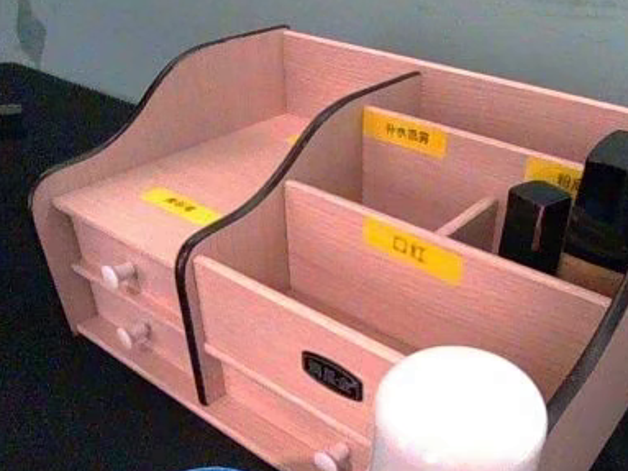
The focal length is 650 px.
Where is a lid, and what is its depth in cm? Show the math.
Pixel: (459, 416)
Edge pixels: (374, 439), (539, 451)
Size in the image = √((539 − 374)² + (451 − 439)²) = 165 px
Real size ≈ 3.2 cm
Distance = focal length × real size / size in the image = 650 × 3.2 / 165 = 12.6 cm
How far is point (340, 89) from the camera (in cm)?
40.1
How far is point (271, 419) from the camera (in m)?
0.31
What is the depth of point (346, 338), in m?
0.23
